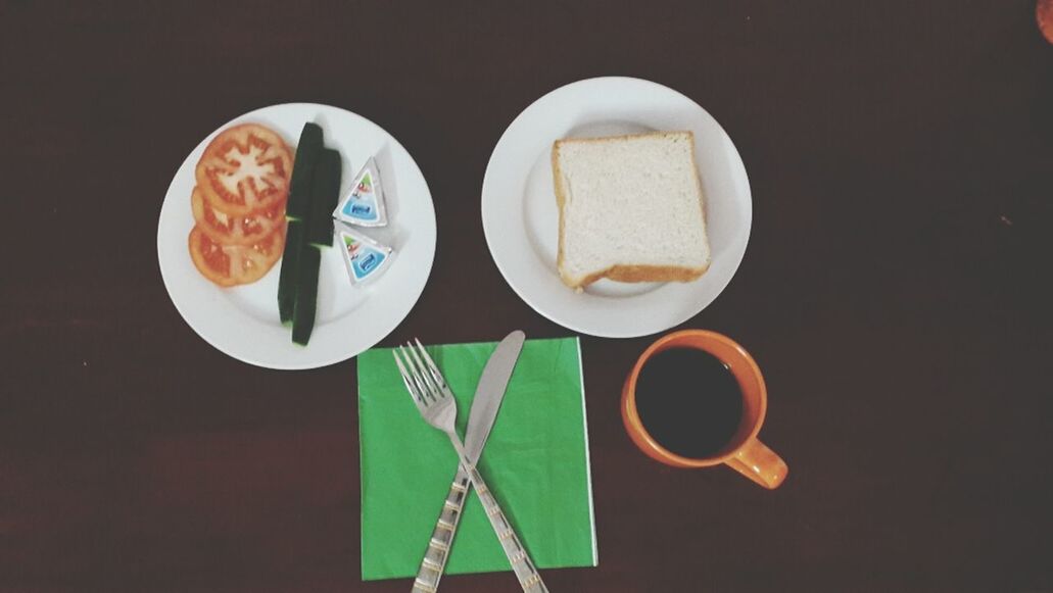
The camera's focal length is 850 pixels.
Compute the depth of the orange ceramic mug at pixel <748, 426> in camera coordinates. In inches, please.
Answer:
I'd say 21.8in.
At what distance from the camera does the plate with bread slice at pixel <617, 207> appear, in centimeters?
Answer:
Around 62.7cm.
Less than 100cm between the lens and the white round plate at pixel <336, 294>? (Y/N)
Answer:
Y
